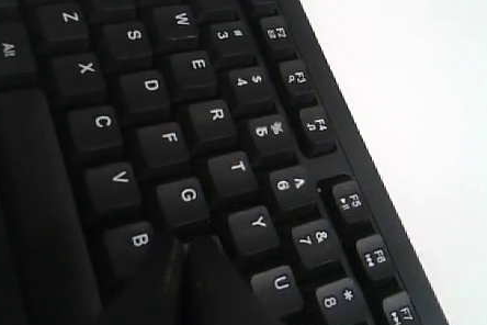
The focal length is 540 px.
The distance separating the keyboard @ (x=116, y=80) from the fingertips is eight centimetres.
